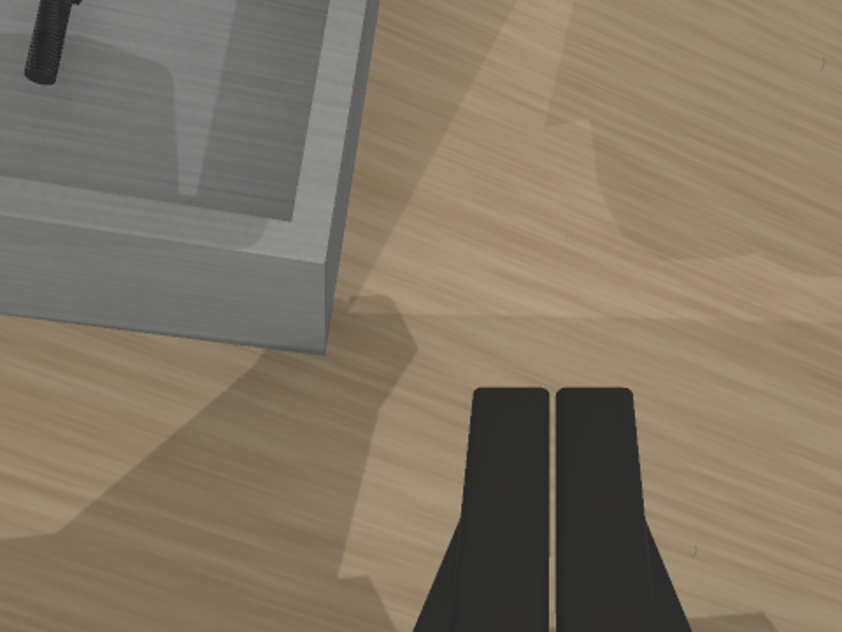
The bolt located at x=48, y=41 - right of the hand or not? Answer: No.
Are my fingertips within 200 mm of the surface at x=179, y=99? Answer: Yes.
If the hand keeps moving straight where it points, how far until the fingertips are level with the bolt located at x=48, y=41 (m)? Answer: 0.072 m.
